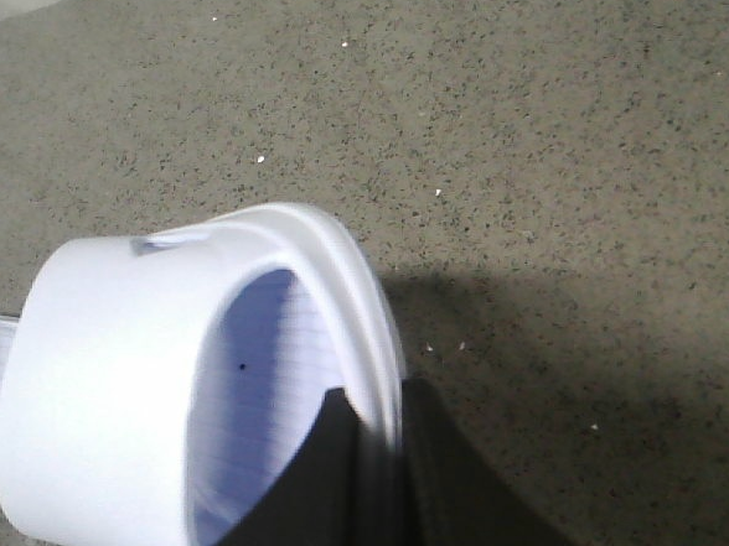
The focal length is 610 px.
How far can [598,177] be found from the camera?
0.286 meters

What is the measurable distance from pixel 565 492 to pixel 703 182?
146mm

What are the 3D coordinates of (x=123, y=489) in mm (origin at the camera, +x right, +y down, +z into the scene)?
(-46, 41, 119)

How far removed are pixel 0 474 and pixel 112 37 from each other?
51.1cm

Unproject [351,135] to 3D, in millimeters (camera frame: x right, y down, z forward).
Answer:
(-8, -84, 368)

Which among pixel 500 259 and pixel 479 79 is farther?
pixel 479 79

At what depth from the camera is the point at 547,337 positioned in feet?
0.862

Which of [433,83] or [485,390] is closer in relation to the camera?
[485,390]

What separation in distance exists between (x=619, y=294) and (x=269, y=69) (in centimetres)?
28.9

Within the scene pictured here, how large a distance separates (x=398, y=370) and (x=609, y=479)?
6.21 inches

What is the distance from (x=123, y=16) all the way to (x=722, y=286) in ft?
1.747

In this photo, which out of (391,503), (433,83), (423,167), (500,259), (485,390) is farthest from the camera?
(433,83)

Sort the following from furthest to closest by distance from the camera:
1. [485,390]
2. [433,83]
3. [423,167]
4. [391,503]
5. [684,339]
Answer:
[433,83], [423,167], [485,390], [684,339], [391,503]

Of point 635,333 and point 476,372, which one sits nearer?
point 635,333

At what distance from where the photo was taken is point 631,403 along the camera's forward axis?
0.779 ft

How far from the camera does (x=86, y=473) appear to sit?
0.121 metres

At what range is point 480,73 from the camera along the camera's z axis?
34.6 centimetres

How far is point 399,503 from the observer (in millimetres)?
85

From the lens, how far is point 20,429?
0.412 ft

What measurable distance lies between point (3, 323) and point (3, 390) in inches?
6.13

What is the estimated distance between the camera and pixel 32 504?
126mm

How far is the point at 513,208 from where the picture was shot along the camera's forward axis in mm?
298

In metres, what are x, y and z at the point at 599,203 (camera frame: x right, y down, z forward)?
(0.109, -0.032, 0.280)
